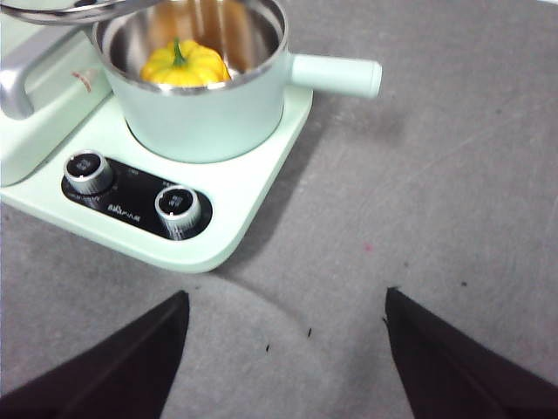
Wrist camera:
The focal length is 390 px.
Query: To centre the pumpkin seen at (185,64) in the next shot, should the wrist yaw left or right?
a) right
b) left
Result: b) left
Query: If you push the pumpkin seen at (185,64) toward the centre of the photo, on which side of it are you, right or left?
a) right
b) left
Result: b) left
